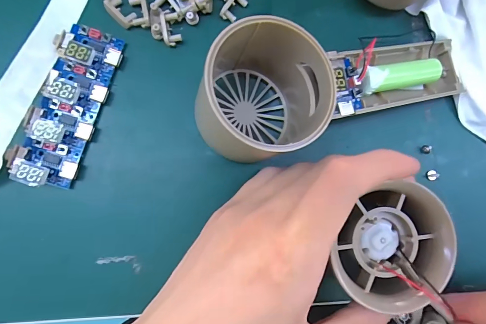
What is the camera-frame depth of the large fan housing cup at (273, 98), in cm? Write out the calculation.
Edge pixels: (259, 15), (259, 161)
Real span parallel to the image plane ≈ 7.2 cm
Apparent span = 161 - 15 = 146 px
Focal length ≈ 320 px
Distance = focal length × real span / apparent span = 320 × 7.2 / 146 = 15.8 cm
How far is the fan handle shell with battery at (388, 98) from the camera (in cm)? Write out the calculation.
Edge pixels: (333, 115), (464, 89)
Real span parallel to the image plane ≈ 7.7 cm
Apparent span = √((464 - 333)² + (115 - 89)²) = 134 px
Distance = focal length × real span / apparent span = 320 × 7.7 / 134 = 18.4 cm
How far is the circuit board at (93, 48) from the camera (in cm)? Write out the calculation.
Edge pixels: (55, 36), (122, 58)
Real span parallel to the image plane ≈ 3.8 cm
Apparent span = √((122 - 55)² + (58 - 36)²) = 71 px
Distance = focal length × real span / apparent span = 320 × 3.8 / 71 = 17.1 cm
